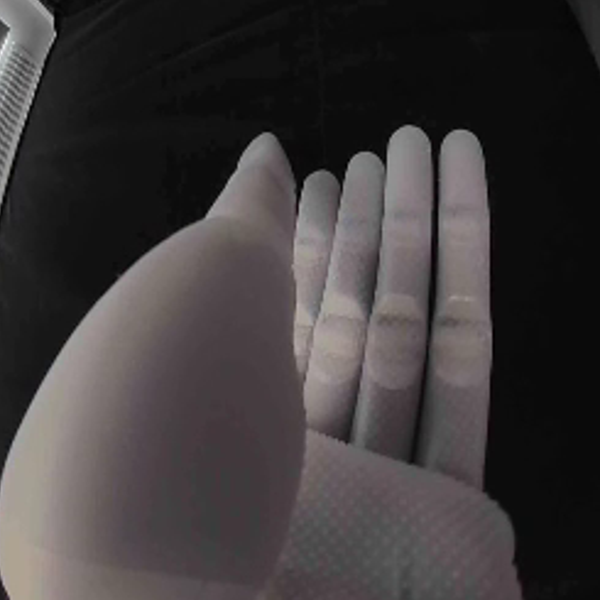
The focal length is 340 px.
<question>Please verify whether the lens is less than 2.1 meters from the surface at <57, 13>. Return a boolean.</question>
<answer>True</answer>
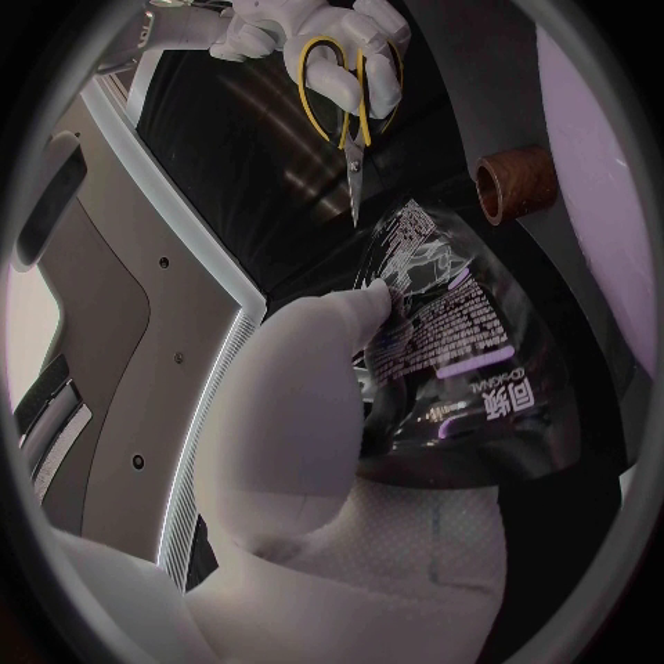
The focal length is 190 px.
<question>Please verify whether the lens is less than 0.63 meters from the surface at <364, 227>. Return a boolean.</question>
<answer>False</answer>
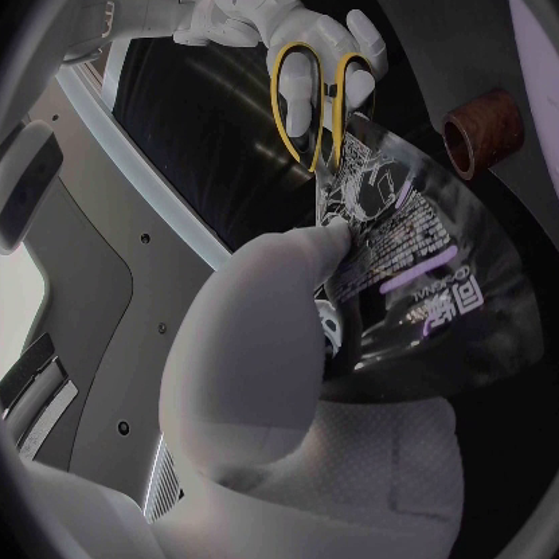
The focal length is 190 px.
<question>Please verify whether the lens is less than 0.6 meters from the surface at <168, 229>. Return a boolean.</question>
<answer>False</answer>
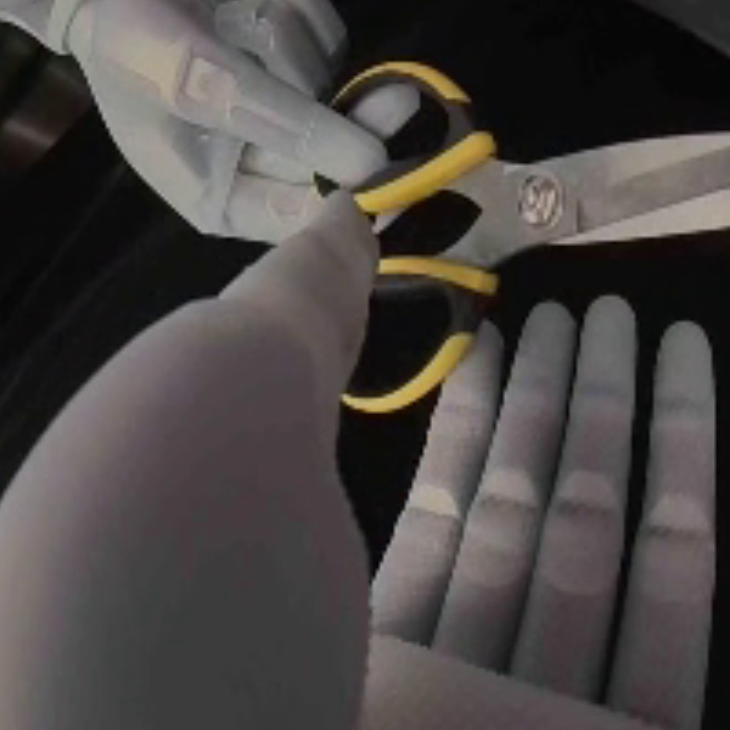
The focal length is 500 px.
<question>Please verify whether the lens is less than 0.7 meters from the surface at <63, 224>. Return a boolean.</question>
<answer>False</answer>
